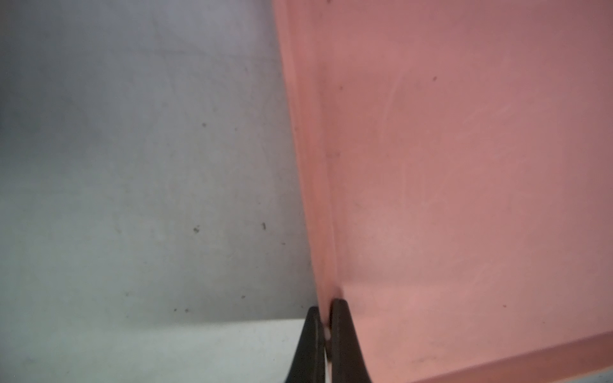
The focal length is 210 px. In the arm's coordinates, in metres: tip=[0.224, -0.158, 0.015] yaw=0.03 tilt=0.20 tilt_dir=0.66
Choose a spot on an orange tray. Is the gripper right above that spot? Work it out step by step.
Orange tray: pixel (452, 101)
Spot straight below the gripper: (311, 311)
Error right in the picture ≈ 0.045 m
Error up in the picture ≈ 0.082 m
Picture right, in the arm's axes = (cos(yaw), sin(yaw)) = (cos(0.03), sin(0.03)) = (1.000, 0.030)
Picture up, in the arm's axes = (-sin(yaw), cos(yaw)) = (-0.030, 1.000)
Move = error right × picture right + error up × picture up = 0.045 × (1.000, 0.030) + 0.082 × (-0.030, 1.000) = (0.043, 0.083) m
Goal = tip + move = (0.224, -0.158) + (0.043, 0.083) = (0.267, -0.075) m
Distance to move = √(0.043² + 0.083²) = 0.093 m
Lined up (within 0.02 m)? 0.093 ≥ 0.02, so no
